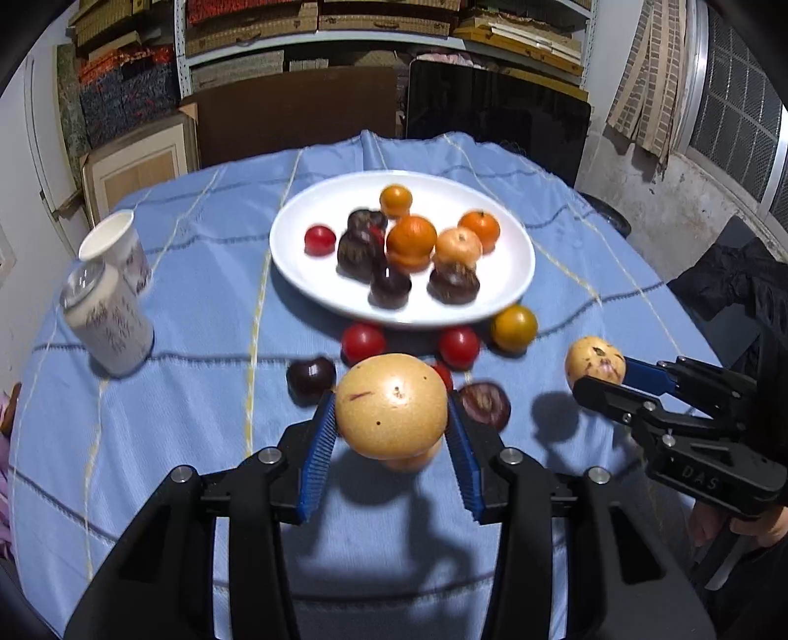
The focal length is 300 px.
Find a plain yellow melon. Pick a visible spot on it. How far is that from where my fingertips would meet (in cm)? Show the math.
Where the fingertips would meet: pixel (388, 403), depth ≈ 13.1 cm
Plain yellow melon: pixel (391, 405), depth ≈ 9.6 cm
Ahead = object depth − fingertip depth = 9.6 − 13.1 = -3.5 cm
Right of the fingertips ≈ 0.1 cm
Down from the fingertips ≈ -0.8 cm
Total distance = √(ahead² + right² + down²) = √((-3.5)² + 0.1² + (-0.8)²) = 3.6 cm
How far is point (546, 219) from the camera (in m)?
0.374
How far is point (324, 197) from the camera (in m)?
0.324
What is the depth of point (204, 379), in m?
0.197
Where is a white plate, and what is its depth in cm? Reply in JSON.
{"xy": [289, 233], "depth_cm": 27.6}
